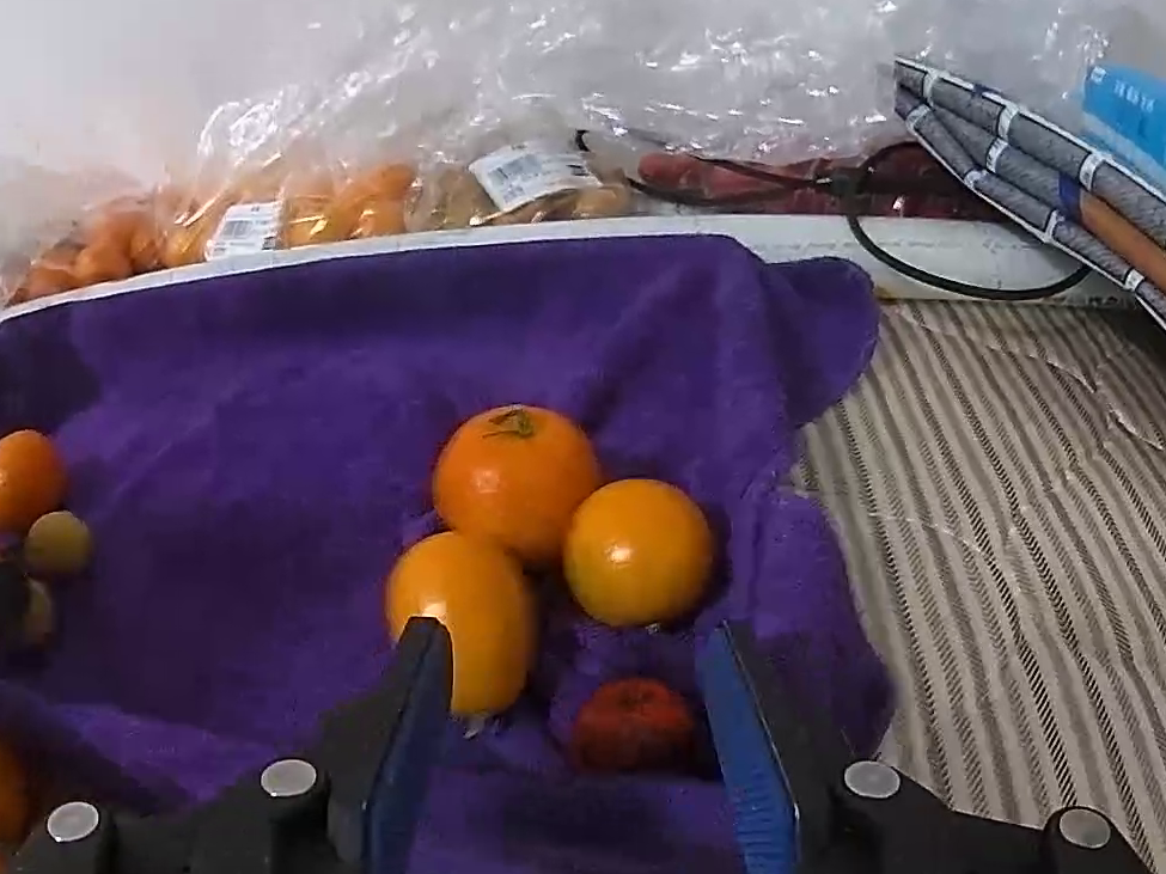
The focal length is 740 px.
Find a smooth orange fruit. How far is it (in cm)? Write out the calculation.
Location: (457, 579)
Edge pixels: (411, 547), (523, 685)
Size in the image = √((523 − 411)² + (685 − 547)²) = 178 px
Real size ≈ 3.9 cm
Depth = focal length × real size ÷ size in the image = 740 × 3.9 ÷ 178 = 16.2 cm
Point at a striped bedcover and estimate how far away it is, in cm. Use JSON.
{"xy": [1102, 606], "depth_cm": 16.2}
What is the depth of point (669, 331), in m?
0.241
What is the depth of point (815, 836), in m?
0.069
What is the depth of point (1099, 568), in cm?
17.1
